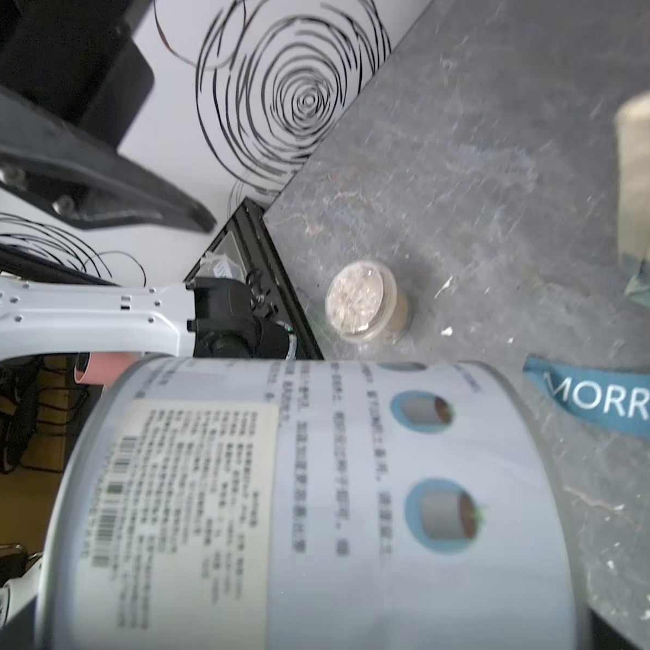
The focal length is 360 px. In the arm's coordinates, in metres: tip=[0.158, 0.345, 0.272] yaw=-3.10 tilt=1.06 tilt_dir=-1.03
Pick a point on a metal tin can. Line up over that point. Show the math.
Metal tin can: pixel (301, 505)
Where the gripper would land: (305, 530)
Gap right in the image: about 0.027 m
Gap up in the image: about 0.006 m
Image right, in the arm's axes = (cos(yaw), sin(yaw)) = (cos(-3.10), sin(-3.10)) = (-0.999, -0.042)
Image up, in the arm's axes = (-sin(yaw), cos(yaw)) = (0.042, -0.999)
Move = gap right * image right + gap up * image up = 0.027 * (-0.999, -0.042) + 0.006 * (0.042, -0.999) = (-0.027, -0.007) m
Goal = tip + move = (0.158, 0.345) + (-0.027, -0.007) = (0.131, 0.338) m
Length of the move = sqrt((-0.027)^2 + (-0.007)^2) = 0.028 m
Lined up already (within 0.02 m)? 0.028 >= 0.02, so no
